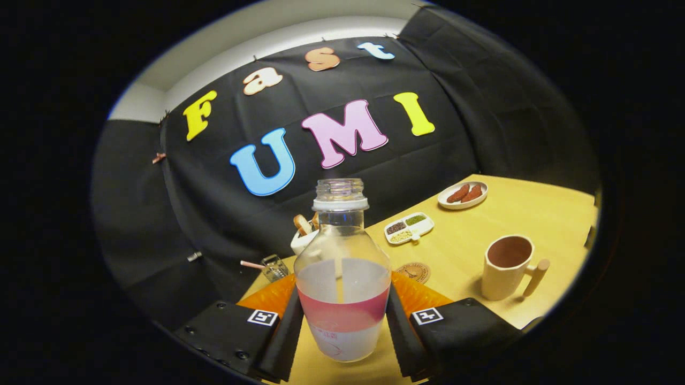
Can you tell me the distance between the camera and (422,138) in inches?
31.84

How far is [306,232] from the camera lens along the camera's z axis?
503 millimetres

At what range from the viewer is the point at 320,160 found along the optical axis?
745mm

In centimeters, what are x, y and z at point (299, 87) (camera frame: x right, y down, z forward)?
(-24.5, -64.7, 68.4)

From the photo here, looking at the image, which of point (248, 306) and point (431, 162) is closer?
point (248, 306)

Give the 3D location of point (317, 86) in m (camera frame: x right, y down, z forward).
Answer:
(-0.159, -0.650, 0.697)

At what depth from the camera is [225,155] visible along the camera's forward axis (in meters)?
0.67

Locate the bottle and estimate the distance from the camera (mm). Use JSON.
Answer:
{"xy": [343, 277], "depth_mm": 89}

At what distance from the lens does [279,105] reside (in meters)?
0.68

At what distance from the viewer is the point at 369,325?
3.61 inches

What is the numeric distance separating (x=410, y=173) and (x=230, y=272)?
1140mm

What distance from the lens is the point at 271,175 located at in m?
0.72

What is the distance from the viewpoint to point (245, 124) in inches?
26.33

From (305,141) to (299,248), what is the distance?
0.54 metres

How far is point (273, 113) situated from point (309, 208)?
1.814ft

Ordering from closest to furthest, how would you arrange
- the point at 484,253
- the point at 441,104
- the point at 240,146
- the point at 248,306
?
the point at 248,306, the point at 484,253, the point at 240,146, the point at 441,104

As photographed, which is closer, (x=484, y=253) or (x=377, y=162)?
(x=484, y=253)

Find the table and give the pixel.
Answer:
(514, 214)

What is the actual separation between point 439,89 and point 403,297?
125.6 centimetres
